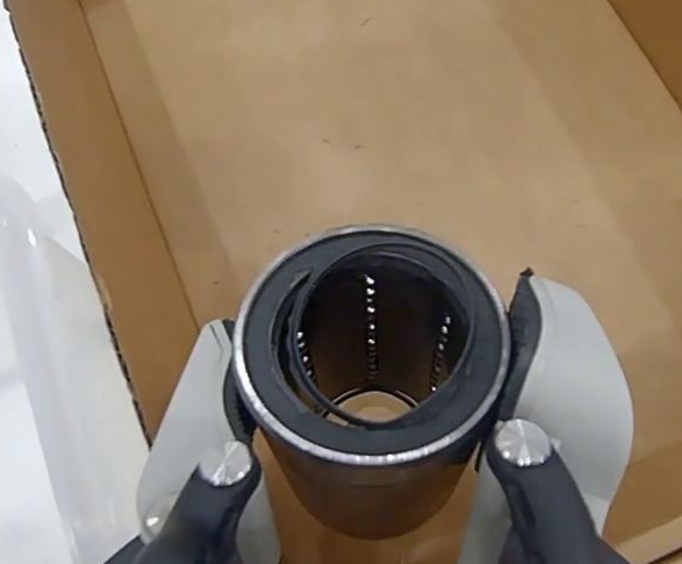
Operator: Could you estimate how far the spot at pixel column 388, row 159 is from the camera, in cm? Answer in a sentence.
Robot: In camera coordinates, the spot at pixel column 388, row 159 has a depth of 21.7 cm.
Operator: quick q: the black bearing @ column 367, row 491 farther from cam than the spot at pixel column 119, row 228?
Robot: no
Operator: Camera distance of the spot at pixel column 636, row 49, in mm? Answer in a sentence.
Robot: The camera is separated from the spot at pixel column 636, row 49 by 213 mm.
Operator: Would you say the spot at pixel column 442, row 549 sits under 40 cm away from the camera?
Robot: yes
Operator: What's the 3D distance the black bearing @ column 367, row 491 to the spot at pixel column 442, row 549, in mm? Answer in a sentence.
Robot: As the crow flies, the black bearing @ column 367, row 491 to the spot at pixel column 442, row 549 is 90 mm.
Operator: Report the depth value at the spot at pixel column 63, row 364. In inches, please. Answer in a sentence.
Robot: In camera coordinates, the spot at pixel column 63, row 364 has a depth of 4.4 in.
